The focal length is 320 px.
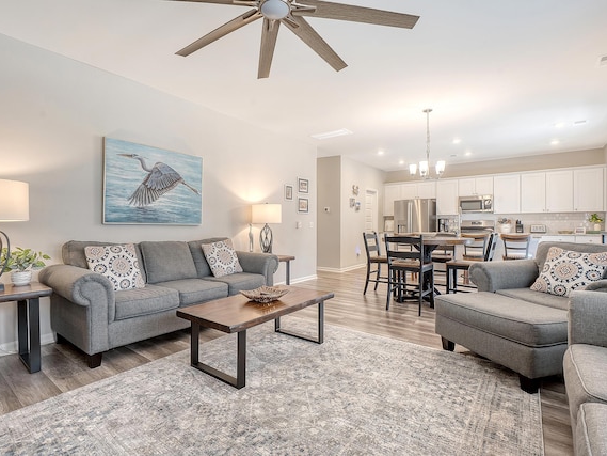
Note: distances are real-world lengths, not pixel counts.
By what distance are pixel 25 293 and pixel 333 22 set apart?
2.95 m

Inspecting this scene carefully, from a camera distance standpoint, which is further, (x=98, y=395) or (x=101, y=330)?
(x=101, y=330)

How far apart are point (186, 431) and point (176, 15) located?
8.94ft

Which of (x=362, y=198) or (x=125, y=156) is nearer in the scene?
(x=125, y=156)

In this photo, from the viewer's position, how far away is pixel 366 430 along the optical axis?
1627 mm

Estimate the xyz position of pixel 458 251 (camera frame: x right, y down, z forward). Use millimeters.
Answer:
(3047, 463, 6448)

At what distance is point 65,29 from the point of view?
8.26 feet

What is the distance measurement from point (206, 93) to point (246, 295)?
2.55 m

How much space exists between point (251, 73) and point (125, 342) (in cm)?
273

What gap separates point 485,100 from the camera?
401 centimetres

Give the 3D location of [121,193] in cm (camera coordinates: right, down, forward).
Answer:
(-190, -35, 330)

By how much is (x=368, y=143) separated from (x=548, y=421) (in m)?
5.05

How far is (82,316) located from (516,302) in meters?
3.18

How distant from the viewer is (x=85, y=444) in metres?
1.49

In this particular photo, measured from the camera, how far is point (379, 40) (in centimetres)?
271

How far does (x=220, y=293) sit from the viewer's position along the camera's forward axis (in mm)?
3225

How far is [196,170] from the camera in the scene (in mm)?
4048

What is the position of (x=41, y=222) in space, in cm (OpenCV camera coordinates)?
(-231, -5, 277)

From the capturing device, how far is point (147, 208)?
3542 mm

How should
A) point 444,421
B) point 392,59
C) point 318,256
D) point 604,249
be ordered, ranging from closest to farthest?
1. point 444,421
2. point 604,249
3. point 392,59
4. point 318,256

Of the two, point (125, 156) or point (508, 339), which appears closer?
point (508, 339)

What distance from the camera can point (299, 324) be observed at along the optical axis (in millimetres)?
3322

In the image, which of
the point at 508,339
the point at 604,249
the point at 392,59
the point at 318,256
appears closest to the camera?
the point at 508,339
